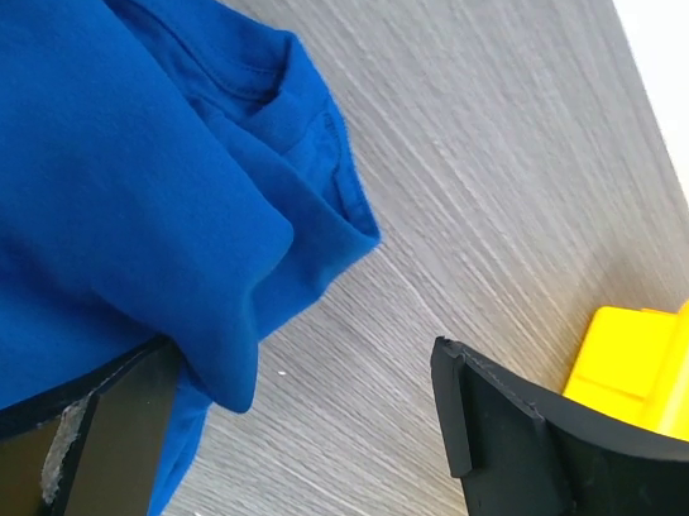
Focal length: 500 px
Question: If the yellow bin seen at <646, 364> were moved to the right, would it end up farther from the gripper?
Answer: Yes.

Question: To reach the yellow bin seen at <646, 364>, which way would the blue cloth seen at <143, 175> need to slide across the image, right or left?
Answer: Right.

Question: compared to the blue cloth seen at <143, 175>, is the yellow bin seen at <646, 364> farther from or closer to the camera?
Answer: Farther.

Question: The blue cloth seen at <143, 175> is the goal: which vertical direction on screen gets the yellow bin seen at <646, 364> there?
Answer: Up.

